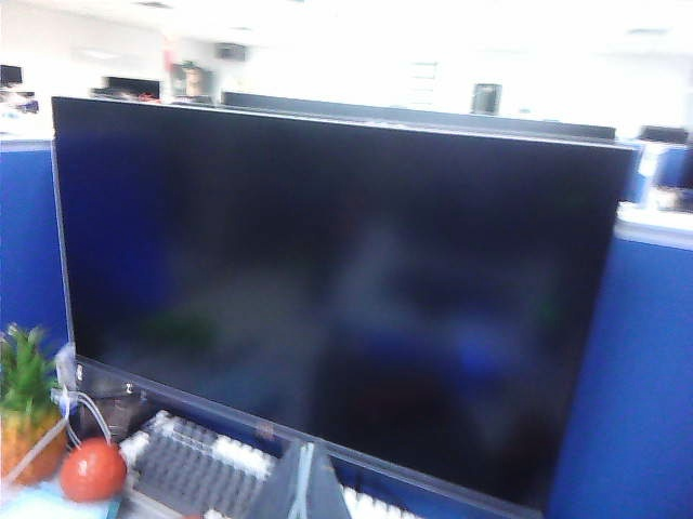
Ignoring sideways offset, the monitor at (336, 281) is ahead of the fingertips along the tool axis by 34 centimeters.
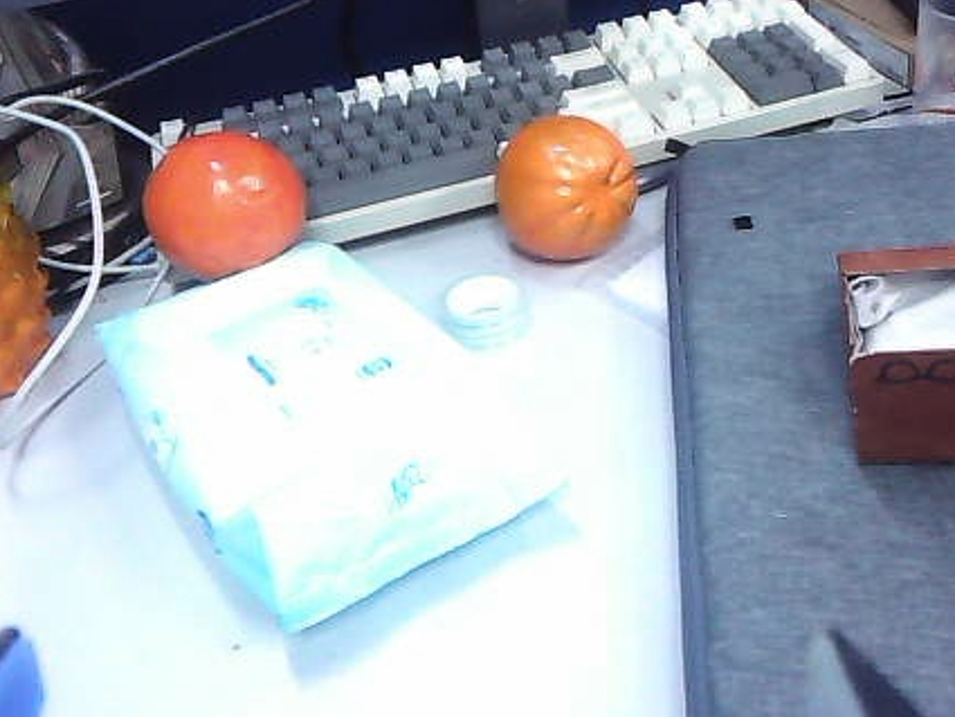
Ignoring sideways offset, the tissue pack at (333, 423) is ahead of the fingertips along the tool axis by 25 centimeters.
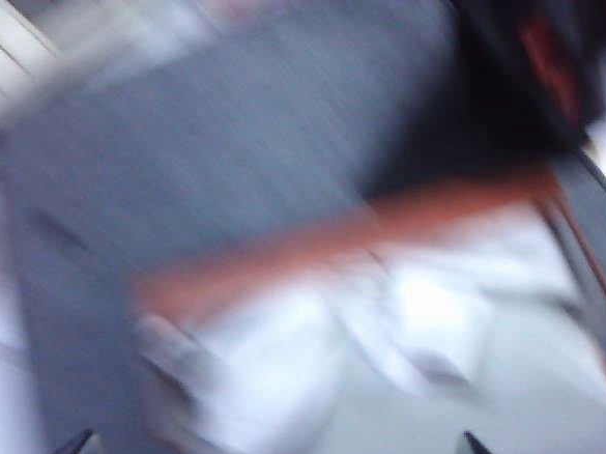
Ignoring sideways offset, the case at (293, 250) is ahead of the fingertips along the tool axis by 9 centimeters.
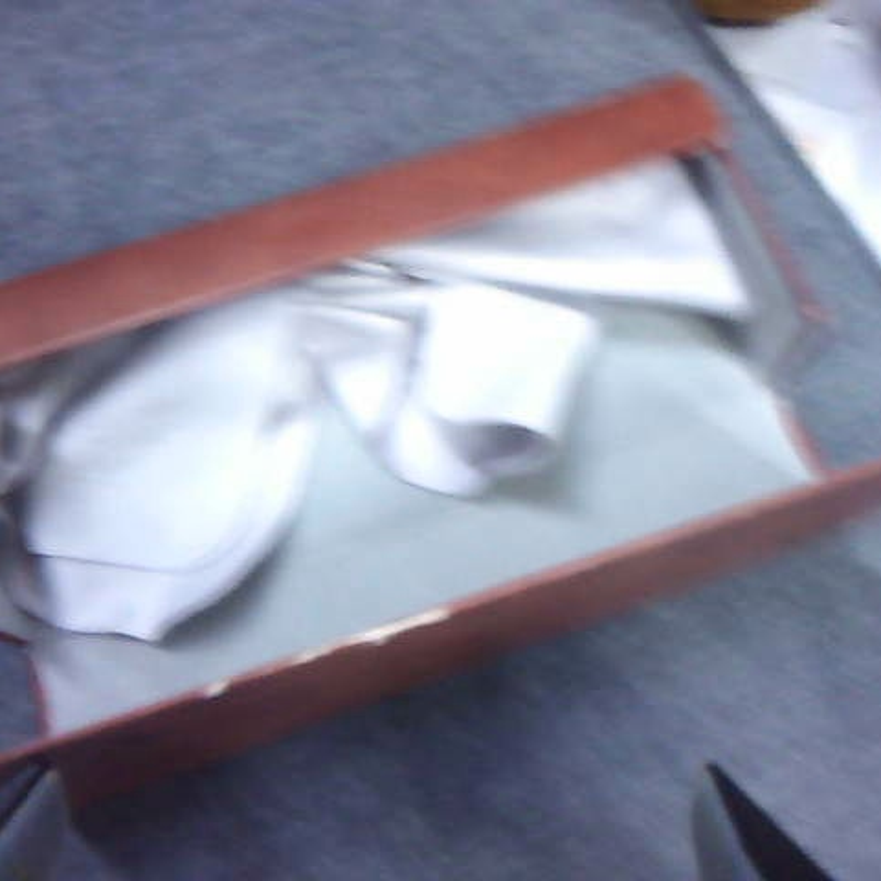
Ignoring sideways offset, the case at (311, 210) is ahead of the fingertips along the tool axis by 9 centimeters.
